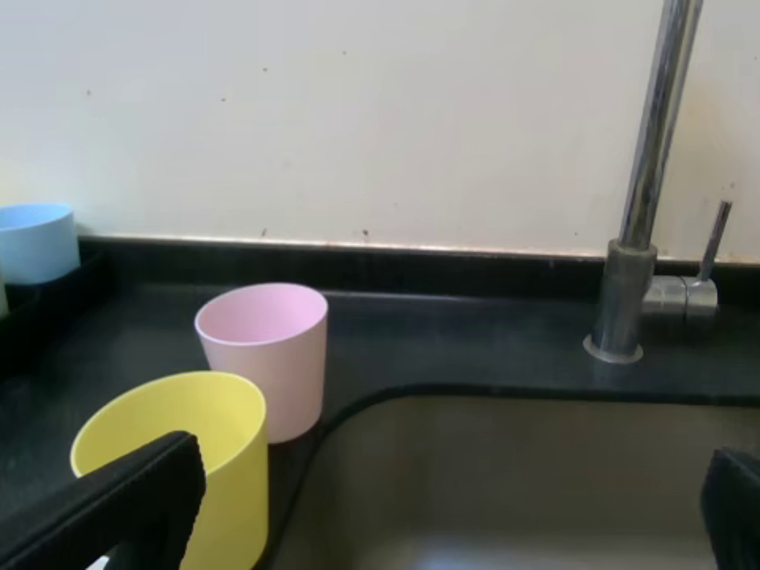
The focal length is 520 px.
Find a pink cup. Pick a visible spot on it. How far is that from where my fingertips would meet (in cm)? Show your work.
Where the fingertips would meet: pixel (459, 449), depth ≈ 9.9 cm
Pink cup: pixel (262, 323), depth ≈ 34.3 cm
Forward = object depth - fingertip depth = 34.3 - 9.9 = 24.4 cm
Right of the fingertips ≈ -13.0 cm
Down from the fingertips ≈ -0.8 cm
Total distance = √(forward² + right² + down²) = √(24.4² + (-13.0)² + (-0.8)²) = 27.7 cm
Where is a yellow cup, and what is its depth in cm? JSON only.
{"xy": [205, 404], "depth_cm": 25.8}
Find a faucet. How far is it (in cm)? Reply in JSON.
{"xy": [638, 293], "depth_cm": 39.4}
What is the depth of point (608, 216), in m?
0.482
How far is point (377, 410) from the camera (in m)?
0.365
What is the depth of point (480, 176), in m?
0.469
